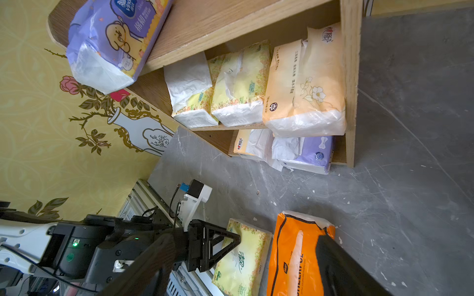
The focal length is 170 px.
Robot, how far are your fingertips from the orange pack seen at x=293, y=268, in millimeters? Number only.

222

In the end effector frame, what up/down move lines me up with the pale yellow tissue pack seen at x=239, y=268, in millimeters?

251 down

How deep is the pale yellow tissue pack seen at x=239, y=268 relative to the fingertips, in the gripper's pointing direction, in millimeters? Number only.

130

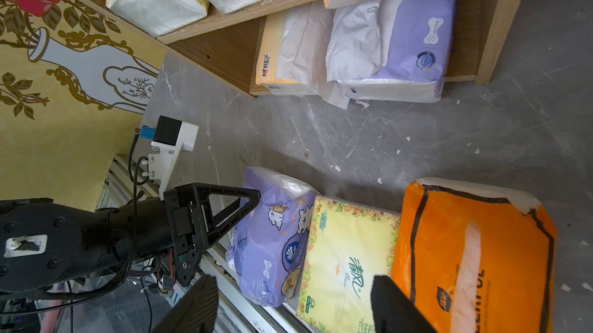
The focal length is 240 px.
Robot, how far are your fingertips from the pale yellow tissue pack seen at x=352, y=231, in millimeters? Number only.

158

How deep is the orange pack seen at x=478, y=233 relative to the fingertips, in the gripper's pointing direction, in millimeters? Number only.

67

